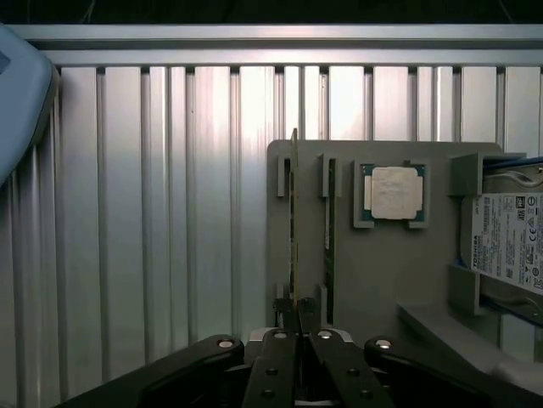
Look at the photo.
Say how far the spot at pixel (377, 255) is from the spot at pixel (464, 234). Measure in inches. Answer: 2.9
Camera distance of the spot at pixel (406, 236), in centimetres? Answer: 29.1
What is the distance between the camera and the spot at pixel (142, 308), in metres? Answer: 0.299
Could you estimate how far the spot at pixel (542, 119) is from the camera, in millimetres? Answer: 299
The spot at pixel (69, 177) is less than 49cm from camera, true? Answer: yes
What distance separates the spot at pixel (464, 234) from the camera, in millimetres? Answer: 280
